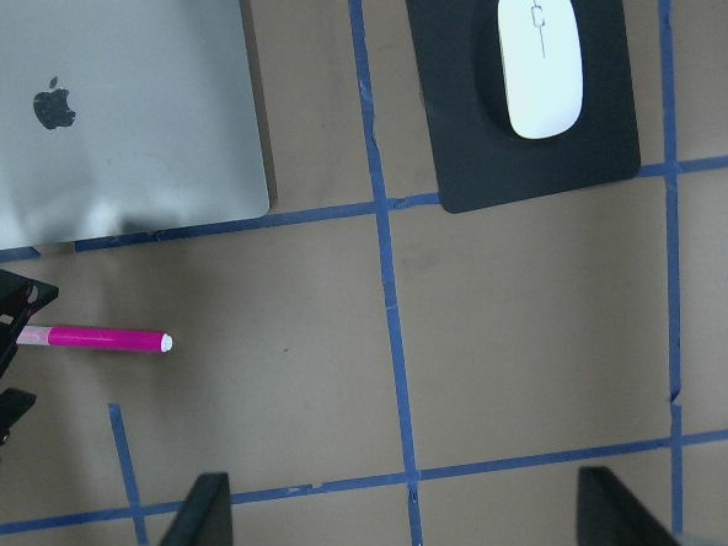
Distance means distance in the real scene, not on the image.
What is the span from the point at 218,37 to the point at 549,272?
0.323 meters

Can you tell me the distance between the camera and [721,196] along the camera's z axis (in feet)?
1.559

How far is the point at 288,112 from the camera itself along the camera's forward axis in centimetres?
45.1

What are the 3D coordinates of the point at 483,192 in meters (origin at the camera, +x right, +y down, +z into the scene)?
(0.097, -0.065, 0.466)

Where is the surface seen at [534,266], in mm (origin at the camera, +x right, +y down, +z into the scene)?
(142, -6, 479)

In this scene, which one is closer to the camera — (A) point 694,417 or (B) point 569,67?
(B) point 569,67

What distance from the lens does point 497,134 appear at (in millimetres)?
459

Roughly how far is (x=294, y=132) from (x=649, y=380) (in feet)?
1.216

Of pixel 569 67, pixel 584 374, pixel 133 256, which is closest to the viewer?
pixel 569 67

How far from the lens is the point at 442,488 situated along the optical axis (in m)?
0.511

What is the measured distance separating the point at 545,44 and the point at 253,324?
1.035 ft

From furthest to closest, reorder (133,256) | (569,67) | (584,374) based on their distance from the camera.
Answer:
(584,374) → (133,256) → (569,67)

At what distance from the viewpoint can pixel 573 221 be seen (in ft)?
1.557

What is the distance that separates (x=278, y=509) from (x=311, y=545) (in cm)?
4.6

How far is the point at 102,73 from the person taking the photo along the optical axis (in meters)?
0.436

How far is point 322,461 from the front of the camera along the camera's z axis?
1.648 ft

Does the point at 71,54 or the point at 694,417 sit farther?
the point at 694,417

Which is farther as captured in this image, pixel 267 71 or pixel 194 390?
pixel 194 390

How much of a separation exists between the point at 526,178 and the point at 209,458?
0.359m

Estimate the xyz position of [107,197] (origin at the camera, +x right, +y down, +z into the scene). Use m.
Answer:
(-0.203, -0.060, 0.451)

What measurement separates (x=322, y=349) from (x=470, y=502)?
0.638ft

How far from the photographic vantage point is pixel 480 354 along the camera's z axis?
19.32 inches

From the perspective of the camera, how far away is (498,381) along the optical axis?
0.496m
